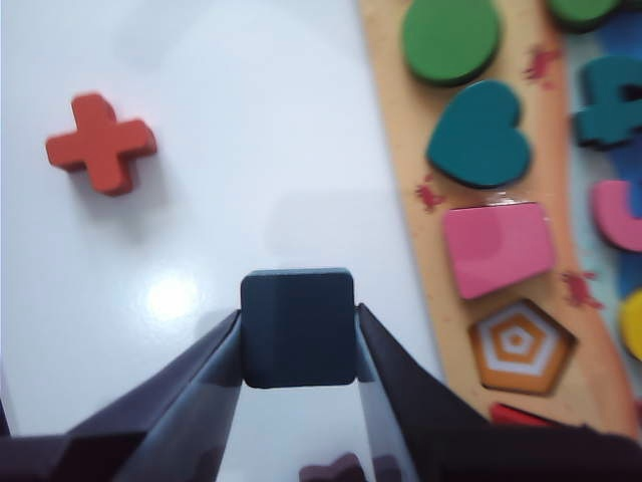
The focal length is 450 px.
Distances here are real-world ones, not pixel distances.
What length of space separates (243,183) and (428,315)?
0.311 ft

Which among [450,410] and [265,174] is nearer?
[450,410]

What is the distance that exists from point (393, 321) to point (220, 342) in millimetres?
102

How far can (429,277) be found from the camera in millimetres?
184

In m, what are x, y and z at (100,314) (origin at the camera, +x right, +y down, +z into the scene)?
(-0.091, 0.030, 0.184)

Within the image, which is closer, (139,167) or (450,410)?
(450,410)

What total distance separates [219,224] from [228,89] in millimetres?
55

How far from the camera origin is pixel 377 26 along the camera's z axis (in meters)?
0.183

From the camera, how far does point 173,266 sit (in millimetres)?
187

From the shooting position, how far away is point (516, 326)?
0.182m

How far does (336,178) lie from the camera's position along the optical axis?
0.191m

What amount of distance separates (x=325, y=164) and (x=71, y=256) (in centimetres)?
10.9

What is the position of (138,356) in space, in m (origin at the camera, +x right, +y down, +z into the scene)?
(-0.076, 0.047, 0.185)

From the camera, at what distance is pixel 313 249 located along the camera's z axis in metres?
0.190

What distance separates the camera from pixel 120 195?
185mm

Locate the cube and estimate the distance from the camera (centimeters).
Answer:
[298,326], 11.9 centimeters

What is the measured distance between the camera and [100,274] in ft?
0.605

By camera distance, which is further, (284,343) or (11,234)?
(11,234)
